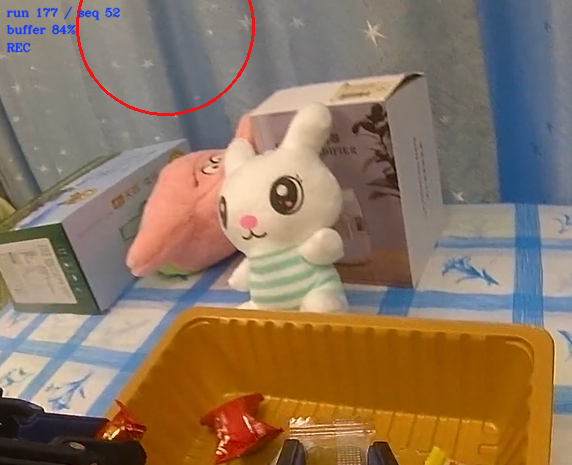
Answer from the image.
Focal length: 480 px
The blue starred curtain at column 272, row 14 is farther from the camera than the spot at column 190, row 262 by 13.4 cm.
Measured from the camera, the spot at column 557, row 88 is 50.1 cm away.
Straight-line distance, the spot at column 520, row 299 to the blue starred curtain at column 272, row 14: 53.9 cm.
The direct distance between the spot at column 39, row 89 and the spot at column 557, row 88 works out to 119.2 cm.
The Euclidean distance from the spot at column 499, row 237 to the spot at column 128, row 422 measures 42.3 cm.
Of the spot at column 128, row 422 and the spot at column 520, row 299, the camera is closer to the spot at column 128, row 422.
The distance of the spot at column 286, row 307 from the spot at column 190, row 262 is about 19.5 cm.
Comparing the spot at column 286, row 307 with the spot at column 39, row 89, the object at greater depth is the spot at column 39, row 89.
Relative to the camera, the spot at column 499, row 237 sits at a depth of 49.9 cm.
